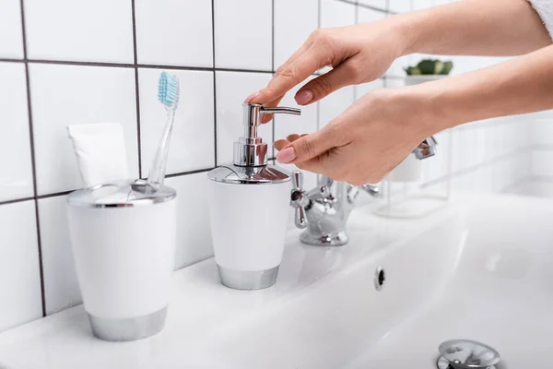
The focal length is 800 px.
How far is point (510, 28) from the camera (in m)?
0.911
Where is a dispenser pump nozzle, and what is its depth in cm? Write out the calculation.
Position in the image: (251, 138)
Endpoints: (241, 165), (268, 108)
Apparent span = √((268 - 241)² + (165 - 108)²) = 63 px
Physical span ≈ 5.7 cm
Depth = focal length × physical span / apparent span = 800 × 5.7 / 63 = 72.4 cm
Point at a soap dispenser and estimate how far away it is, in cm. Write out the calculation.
Position in the image: (250, 208)
Endpoints: (244, 288), (255, 105)
Apparent span = √((255 - 244)² + (288 - 105)²) = 183 px
Physical span ≈ 16.4 cm
Depth = focal length × physical span / apparent span = 800 × 16.4 / 183 = 71.7 cm
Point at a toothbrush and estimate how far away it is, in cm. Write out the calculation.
Position in the image: (170, 108)
Endpoints: (157, 184), (171, 75)
Apparent span = √((171 - 157)² + (184 - 75)²) = 110 px
Physical span ≈ 9.1 cm
Depth = focal length × physical span / apparent span = 800 × 9.1 / 110 = 66.2 cm
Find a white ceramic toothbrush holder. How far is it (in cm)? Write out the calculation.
Position in the image: (124, 255)
Endpoints: (121, 182), (126, 339)
Apparent span = √((126 - 121)² + (339 - 182)²) = 157 px
Physical span ≈ 11.8 cm
Depth = focal length × physical span / apparent span = 800 × 11.8 / 157 = 60.1 cm
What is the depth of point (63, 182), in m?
0.675
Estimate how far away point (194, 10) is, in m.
0.775
